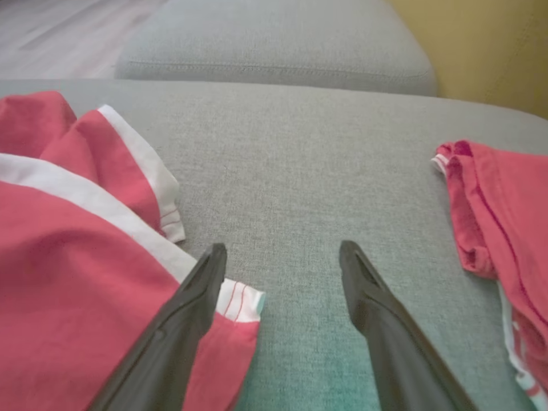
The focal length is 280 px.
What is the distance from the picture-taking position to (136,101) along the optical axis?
0.27 meters

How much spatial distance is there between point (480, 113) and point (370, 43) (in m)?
0.25

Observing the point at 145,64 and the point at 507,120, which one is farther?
the point at 145,64

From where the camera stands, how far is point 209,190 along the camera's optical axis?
0.18m

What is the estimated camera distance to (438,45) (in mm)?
535

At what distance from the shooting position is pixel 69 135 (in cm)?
13.6

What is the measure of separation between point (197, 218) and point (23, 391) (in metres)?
0.11

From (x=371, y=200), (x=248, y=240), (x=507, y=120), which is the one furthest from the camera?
(x=507, y=120)

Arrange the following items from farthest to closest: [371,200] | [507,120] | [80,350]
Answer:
[507,120] → [371,200] → [80,350]

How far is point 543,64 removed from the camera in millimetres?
377

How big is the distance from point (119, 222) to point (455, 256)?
0.18 meters

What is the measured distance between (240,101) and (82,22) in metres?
1.96

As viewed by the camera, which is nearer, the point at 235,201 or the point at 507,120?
the point at 235,201

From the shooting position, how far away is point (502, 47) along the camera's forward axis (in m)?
0.40

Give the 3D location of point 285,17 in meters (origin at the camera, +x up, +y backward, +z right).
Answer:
(0.327, -0.511, 0.021)

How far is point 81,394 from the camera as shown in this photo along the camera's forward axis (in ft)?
0.29

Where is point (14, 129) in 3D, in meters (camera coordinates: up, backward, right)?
(0.044, -0.164, -0.151)

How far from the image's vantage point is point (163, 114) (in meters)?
0.25

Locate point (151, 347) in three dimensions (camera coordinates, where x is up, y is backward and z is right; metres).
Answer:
(-0.033, -0.062, -0.028)

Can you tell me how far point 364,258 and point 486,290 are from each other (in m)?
0.11

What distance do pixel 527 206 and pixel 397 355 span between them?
154 mm

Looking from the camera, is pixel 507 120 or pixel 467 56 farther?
pixel 467 56

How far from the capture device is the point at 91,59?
4.206ft
